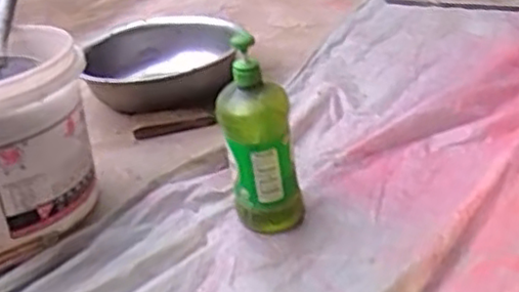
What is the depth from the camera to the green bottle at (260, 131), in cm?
90.1
